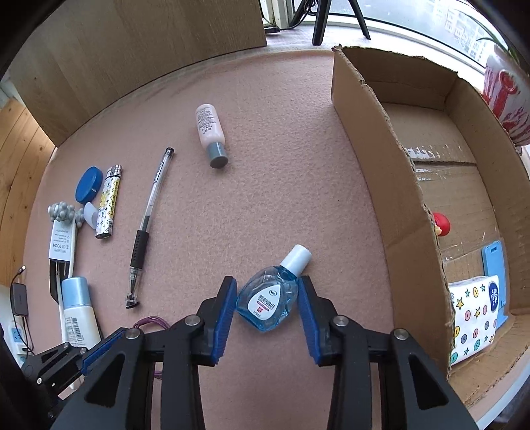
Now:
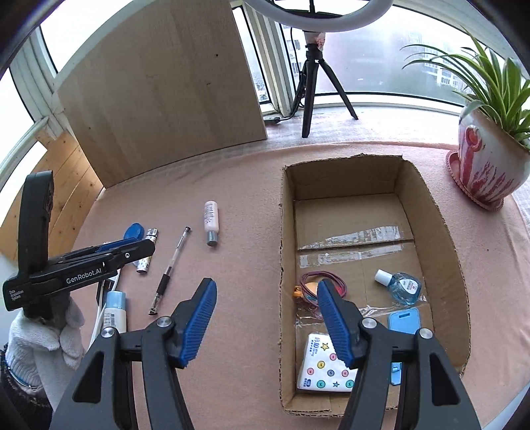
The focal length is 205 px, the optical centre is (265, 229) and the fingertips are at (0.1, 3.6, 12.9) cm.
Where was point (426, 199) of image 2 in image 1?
[490, 122]
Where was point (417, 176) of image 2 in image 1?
[477, 97]
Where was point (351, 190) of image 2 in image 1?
[405, 97]
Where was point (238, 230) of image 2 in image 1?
[259, 139]
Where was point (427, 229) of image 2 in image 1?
[493, 154]
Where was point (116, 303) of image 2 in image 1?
[77, 298]
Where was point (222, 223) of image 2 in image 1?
[229, 133]
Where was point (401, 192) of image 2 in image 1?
[454, 111]
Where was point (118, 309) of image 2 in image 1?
[81, 307]
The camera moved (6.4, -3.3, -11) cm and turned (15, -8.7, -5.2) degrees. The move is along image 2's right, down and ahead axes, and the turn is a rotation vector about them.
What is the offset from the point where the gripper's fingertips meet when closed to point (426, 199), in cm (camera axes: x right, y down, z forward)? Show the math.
Match in image 1: (490, 122)
Lens distortion: too large to triangulate
Depth ≈ 17.7 cm
Right of the camera ≈ 18.2 cm
Down from the camera ≈ -3.4 cm
From the fingertips = (right, down, depth) - fingertips = (18.2, -3.4, 17.7) - (0.1, 3.6, 12.9) = (18.1, -7.0, 4.8) cm
If I closed now, would that point be between the fingertips? no
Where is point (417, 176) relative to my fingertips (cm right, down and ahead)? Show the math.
Match in image 1: (477, 97)
Lens distortion: too large to triangulate
Depth ≈ 18.9 cm
Right of the camera ≈ 18.2 cm
Down from the camera ≈ -6.3 cm
From the fingertips = (right, down, depth) - fingertips = (18.2, -6.3, 18.9) - (0.1, 3.6, 12.9) = (18.1, -9.9, 6.0) cm
If I closed now, would that point be between the fingertips? no
